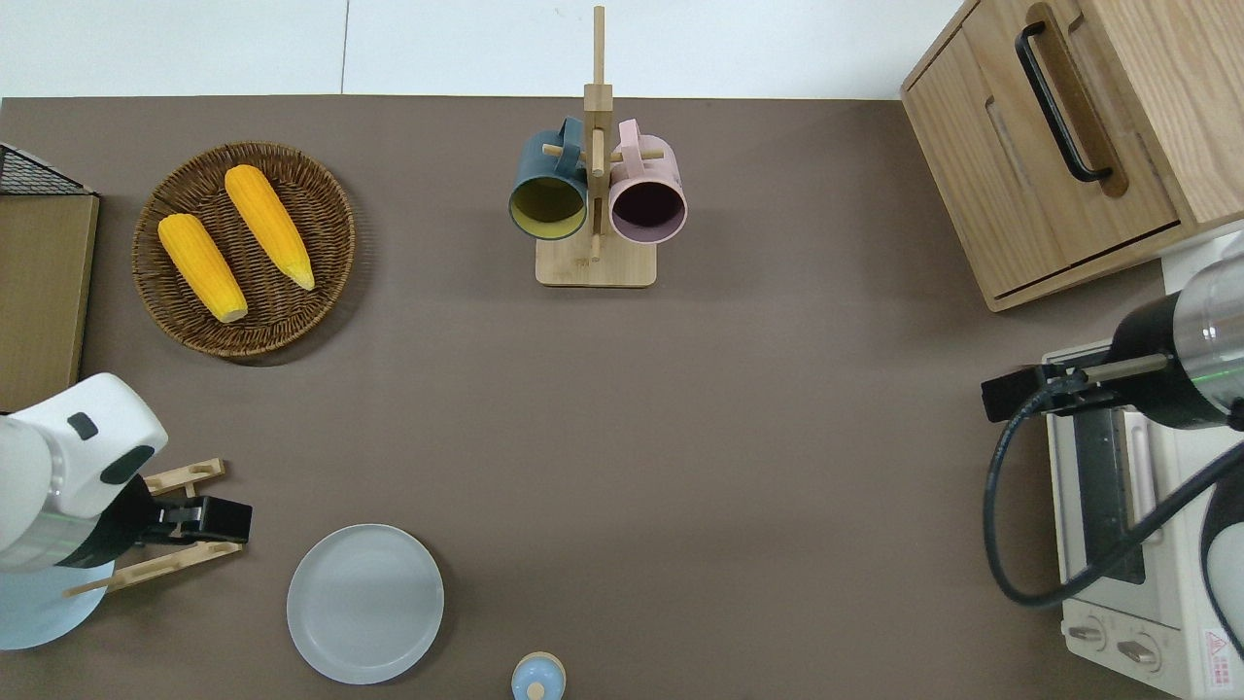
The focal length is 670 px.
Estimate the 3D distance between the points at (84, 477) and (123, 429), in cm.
3.5
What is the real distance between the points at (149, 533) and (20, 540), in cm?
12.1
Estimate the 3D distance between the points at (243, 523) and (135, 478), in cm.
8.9
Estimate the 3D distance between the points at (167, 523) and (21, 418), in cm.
12.7
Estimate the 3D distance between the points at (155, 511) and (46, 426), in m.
0.10
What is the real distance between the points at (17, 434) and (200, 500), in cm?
13.5
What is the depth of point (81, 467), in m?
0.41
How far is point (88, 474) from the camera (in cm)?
41.0
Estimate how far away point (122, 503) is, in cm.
46.2
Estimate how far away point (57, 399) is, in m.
0.43
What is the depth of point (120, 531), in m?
0.46
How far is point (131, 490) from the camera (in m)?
0.47
